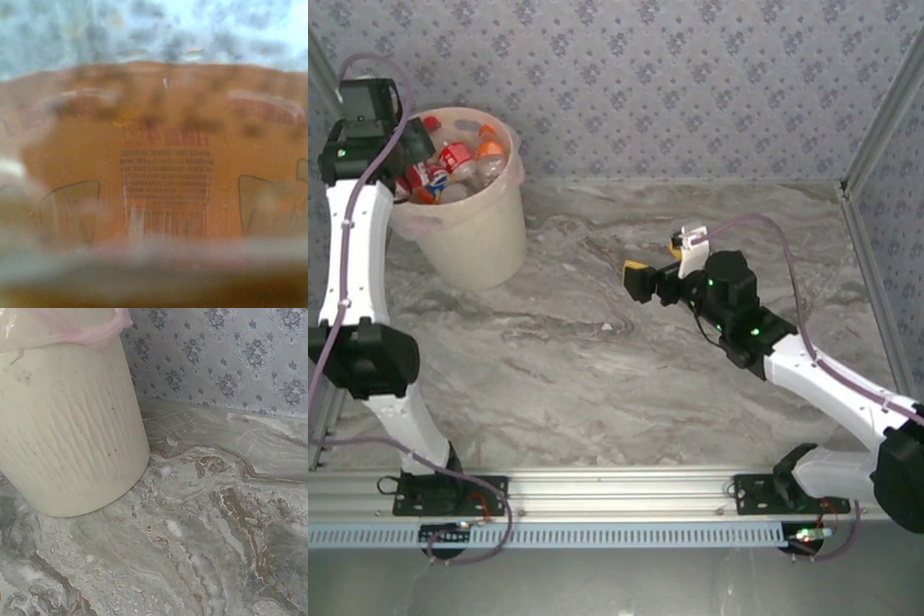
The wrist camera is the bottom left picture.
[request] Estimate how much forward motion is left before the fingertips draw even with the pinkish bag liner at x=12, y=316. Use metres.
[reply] About 0.257 metres along the axis.
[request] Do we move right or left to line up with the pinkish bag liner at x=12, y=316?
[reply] For the pinkish bag liner at x=12, y=316, it's left.
